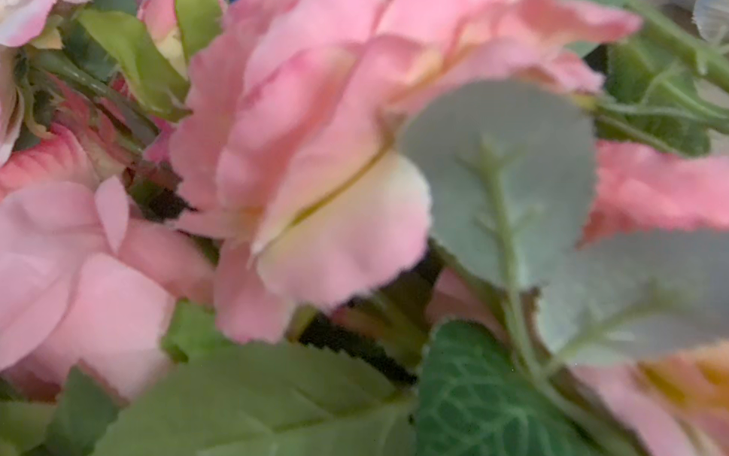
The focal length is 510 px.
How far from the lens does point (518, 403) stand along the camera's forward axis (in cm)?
7.5

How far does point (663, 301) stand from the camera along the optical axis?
76 mm

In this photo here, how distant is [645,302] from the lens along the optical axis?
0.251ft

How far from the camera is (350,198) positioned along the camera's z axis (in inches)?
2.66

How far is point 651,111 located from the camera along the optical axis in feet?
0.450

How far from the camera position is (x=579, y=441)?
75 mm

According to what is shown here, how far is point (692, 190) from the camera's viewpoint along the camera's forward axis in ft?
0.274
